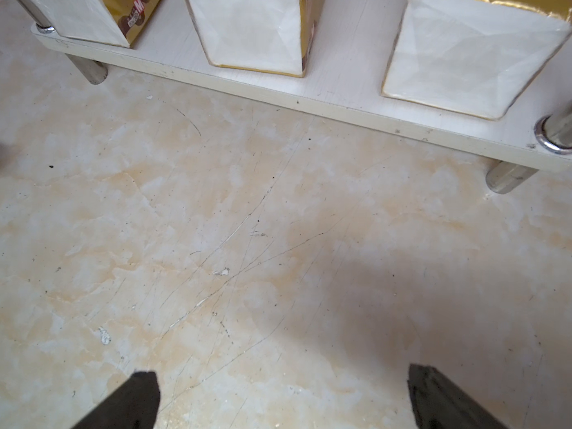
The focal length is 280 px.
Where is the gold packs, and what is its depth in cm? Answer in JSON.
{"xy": [477, 50], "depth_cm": 16.2}
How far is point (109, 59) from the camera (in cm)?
26.8
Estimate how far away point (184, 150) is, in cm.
29.9
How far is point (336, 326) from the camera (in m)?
0.23
